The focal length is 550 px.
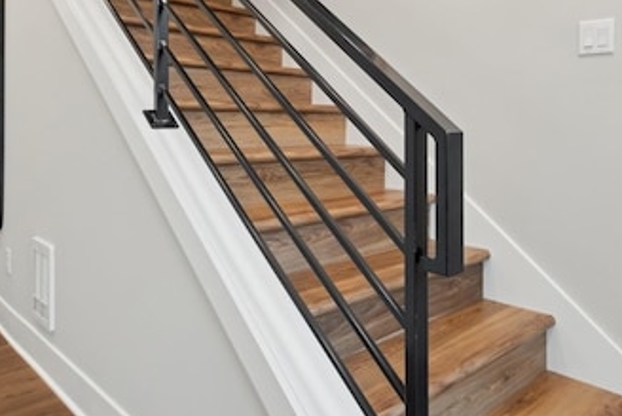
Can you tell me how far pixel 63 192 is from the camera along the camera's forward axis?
80.8 inches

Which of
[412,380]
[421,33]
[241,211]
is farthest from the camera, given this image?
[421,33]

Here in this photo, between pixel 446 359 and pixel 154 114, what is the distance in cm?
102

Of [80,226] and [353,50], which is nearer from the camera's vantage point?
[353,50]

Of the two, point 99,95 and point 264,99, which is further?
point 264,99

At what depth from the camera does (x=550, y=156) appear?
1.67 m

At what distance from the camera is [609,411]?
4.91ft

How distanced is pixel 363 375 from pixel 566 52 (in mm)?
1108

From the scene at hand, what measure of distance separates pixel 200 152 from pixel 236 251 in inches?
12.7

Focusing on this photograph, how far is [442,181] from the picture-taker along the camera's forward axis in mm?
807

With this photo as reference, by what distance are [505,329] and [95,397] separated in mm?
1310

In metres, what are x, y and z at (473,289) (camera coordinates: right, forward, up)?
(0.54, 1.82, -0.26)

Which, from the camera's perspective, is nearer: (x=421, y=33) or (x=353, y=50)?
(x=353, y=50)

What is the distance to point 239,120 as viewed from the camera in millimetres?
2087

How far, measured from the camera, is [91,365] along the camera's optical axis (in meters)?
1.94

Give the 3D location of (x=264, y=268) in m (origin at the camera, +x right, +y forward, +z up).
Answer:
(-0.10, 1.29, -0.13)

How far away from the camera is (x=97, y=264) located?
1844 mm

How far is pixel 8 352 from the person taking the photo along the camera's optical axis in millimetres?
2584

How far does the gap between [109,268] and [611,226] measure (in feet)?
4.94

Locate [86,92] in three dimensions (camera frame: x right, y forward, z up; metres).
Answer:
(-0.74, 1.85, 0.39)

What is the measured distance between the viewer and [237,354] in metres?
1.23

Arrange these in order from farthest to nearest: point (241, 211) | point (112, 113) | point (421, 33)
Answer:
point (421, 33) → point (112, 113) → point (241, 211)

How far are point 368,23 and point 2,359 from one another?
2065 mm
